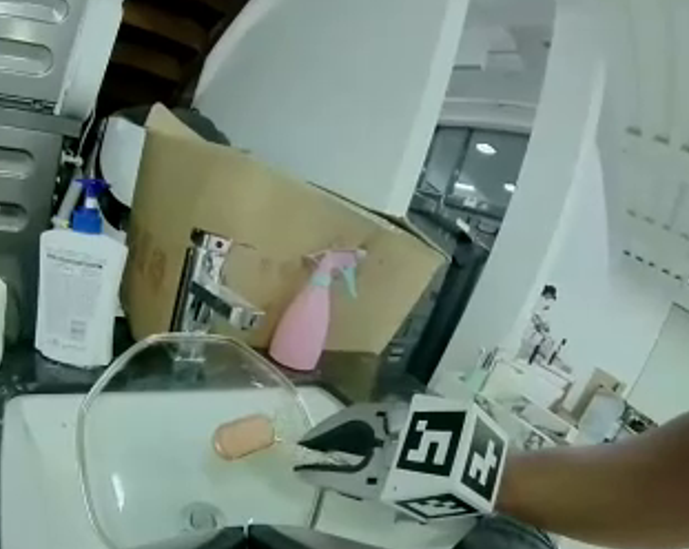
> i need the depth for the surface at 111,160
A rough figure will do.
about 109 centimeters
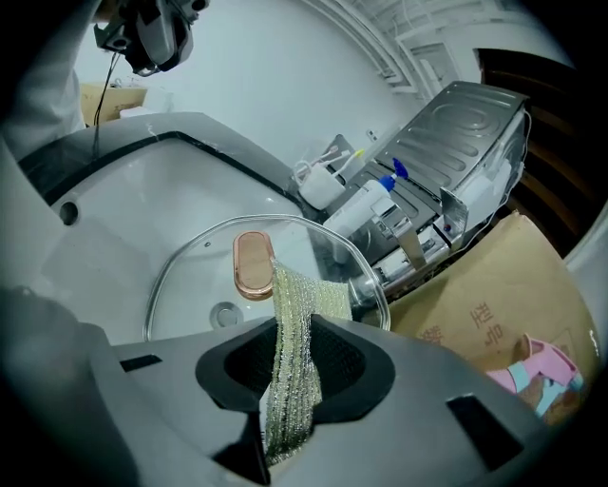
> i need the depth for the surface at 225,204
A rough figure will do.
about 26 centimeters
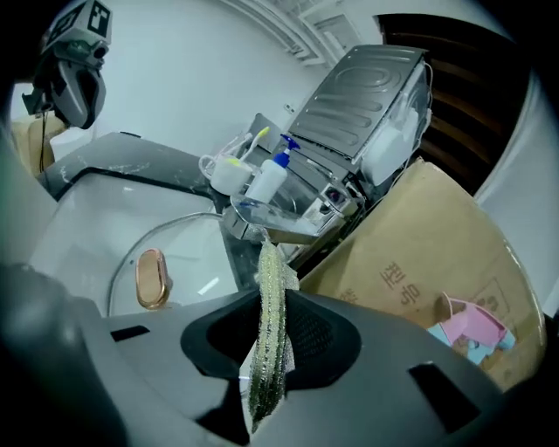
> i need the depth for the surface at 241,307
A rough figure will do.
about 7 centimeters
